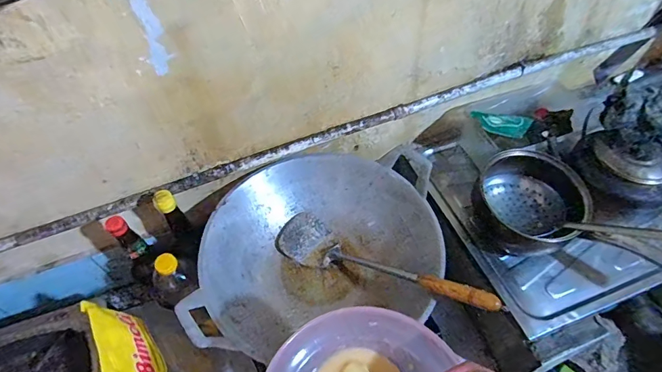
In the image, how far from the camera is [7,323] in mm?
753

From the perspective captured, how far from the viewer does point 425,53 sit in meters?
0.748

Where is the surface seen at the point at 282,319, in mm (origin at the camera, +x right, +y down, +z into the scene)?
(-80, 221, 677)

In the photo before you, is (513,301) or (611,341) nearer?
(513,301)

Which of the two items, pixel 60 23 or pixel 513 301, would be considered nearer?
pixel 60 23

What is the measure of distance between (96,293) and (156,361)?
333 millimetres

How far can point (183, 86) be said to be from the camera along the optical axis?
619 mm

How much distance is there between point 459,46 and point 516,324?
1.655 feet

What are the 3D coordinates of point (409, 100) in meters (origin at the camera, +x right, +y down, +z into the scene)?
(0.156, -0.171, 0.817)

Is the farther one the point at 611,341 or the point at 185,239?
the point at 611,341

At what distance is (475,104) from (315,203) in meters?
0.389

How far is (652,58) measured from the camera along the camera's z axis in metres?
1.116

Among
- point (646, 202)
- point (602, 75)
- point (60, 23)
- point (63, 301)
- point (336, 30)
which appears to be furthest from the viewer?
point (602, 75)

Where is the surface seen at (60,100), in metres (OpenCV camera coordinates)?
(-0.378, -0.120, 0.568)

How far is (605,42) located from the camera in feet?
3.038

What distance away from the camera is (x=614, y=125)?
0.729 meters

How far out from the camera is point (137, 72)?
57.8 cm

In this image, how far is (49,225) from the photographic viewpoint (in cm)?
70.3

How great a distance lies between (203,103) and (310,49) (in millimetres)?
192

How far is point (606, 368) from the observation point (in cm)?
103.3

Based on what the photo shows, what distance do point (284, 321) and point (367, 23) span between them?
0.502 meters

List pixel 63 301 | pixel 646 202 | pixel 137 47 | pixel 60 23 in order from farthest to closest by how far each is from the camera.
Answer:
pixel 63 301, pixel 646 202, pixel 137 47, pixel 60 23

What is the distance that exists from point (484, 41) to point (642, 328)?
5.011 feet
